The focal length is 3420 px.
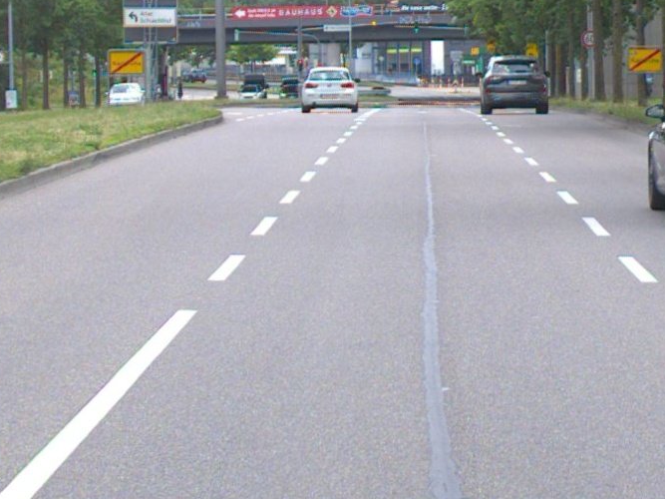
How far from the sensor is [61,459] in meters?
13.1

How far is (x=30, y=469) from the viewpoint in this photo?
12655 millimetres

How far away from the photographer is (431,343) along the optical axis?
1840 centimetres

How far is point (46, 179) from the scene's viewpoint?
37.8m

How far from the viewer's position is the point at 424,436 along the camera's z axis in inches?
551

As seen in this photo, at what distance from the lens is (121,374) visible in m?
16.5

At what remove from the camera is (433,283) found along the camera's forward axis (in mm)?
23142

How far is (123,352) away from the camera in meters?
17.8
